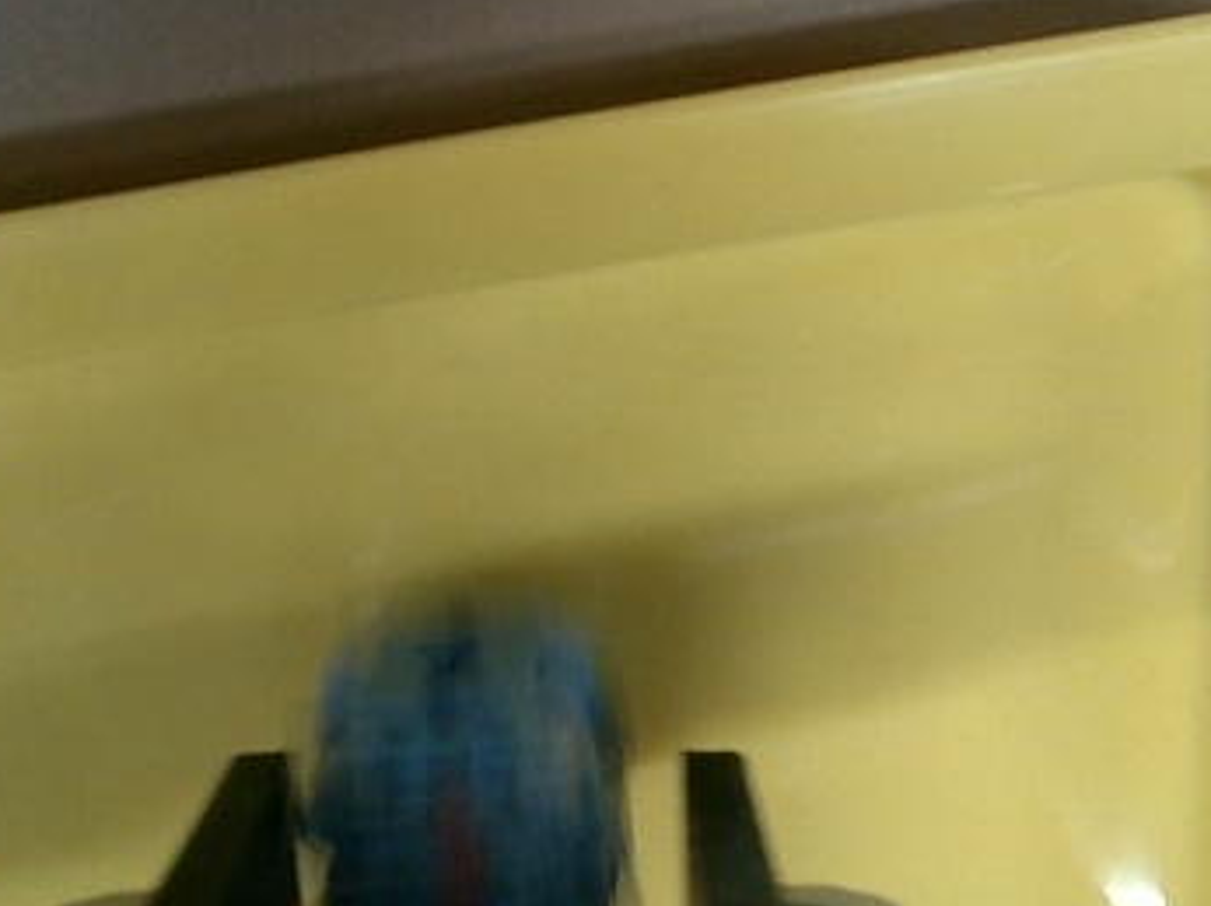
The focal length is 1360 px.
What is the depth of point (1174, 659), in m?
0.181
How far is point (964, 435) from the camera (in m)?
0.164
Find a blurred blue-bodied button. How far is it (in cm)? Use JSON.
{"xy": [463, 830], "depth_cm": 14.2}
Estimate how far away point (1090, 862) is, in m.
0.196
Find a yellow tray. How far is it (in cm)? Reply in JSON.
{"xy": [848, 148], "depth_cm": 12.2}
